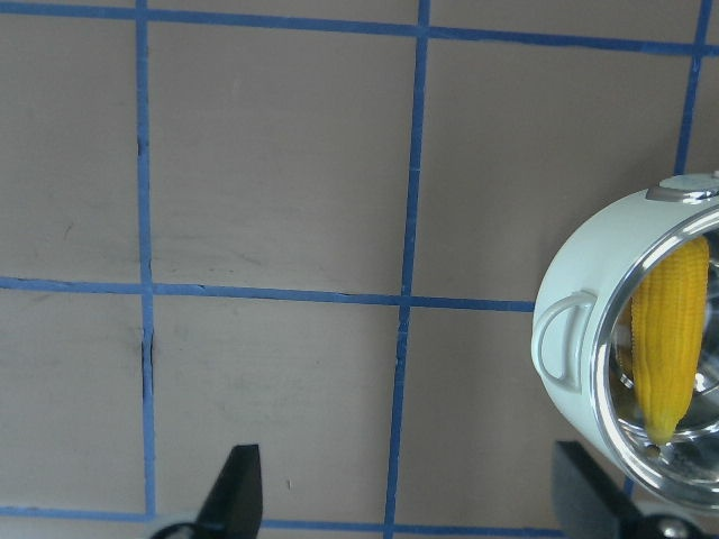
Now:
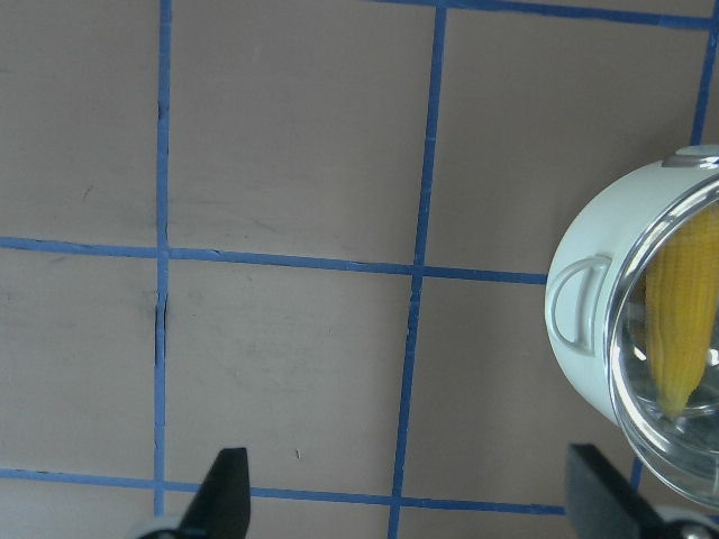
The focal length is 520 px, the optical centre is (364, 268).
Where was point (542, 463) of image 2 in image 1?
[533, 487]
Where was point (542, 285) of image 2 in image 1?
[529, 313]
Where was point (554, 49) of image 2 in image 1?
[537, 78]
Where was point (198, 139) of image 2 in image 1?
[180, 174]
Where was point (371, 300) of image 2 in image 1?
[359, 331]
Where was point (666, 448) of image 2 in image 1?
[654, 481]
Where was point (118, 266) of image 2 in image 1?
[102, 303]
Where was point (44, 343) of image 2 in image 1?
[29, 381]
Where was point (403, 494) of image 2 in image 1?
[396, 521]
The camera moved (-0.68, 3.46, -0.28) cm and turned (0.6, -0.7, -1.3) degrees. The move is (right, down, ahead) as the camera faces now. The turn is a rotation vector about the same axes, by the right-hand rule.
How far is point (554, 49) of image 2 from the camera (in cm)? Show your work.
In image 1: (537, 78)
Lens distortion: small
With the camera's turn undone = (537, 78) rotated by (-0.6, 0.7, 1.3) degrees = (548, 87)
Shift in y = 87 - 49 = 38 px
Pixels from centre = 87 - 268 = -181 px
Depth = (focal length · move down - pixels from centre · move ahead) / shift = (520 · 3.46 - (-181) · (-0.28)) / 38 = (1799.2 - 50.68) / 38 = 1748.52 / 38 = 46.0 cm
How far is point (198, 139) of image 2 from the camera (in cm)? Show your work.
In image 1: (180, 174)
Lens distortion: small
With the camera's turn undone = (180, 174) rotated by (-0.6, 0.7, 1.3) degrees = (190, 176)
Shift in y = 176 - 139 = 37 px
Pixels from centre = 176 - 268 = -92 px
Depth = (focal length · move down - pixels from centre · move ahead) / shift = (520 · 3.46 - (-92) · (-0.28)) / 37 = (1799.2 - 25.76) / 37 = 1773.44 / 37 = 47.9 cm
